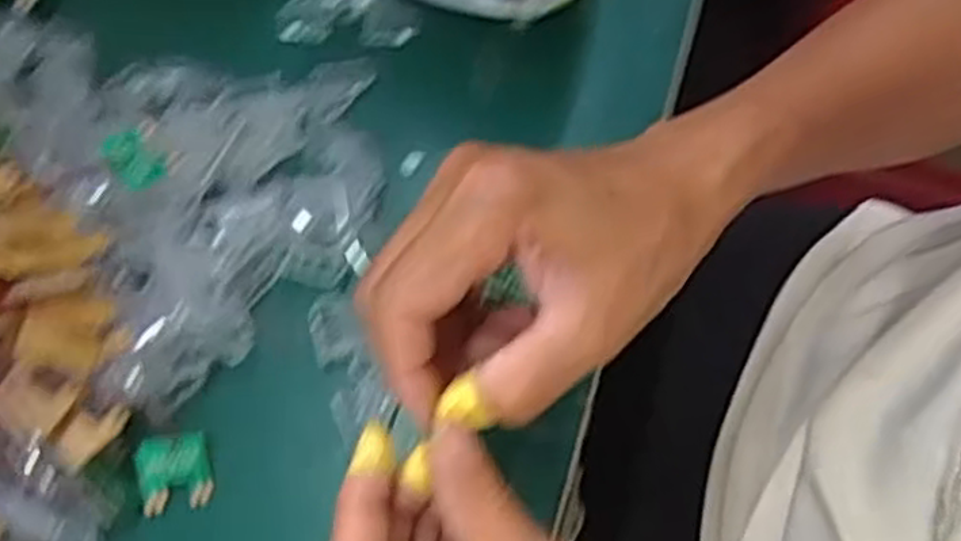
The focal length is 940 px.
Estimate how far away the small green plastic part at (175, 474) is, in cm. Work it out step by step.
Edges: (157, 434), (157, 516)
Real span ~ 3.3 cm
Apparent span = 516 - 434 = 82 px
Depth = focal length * real span / apparent span = 940 * 3.3 / 82 = 37.8 cm
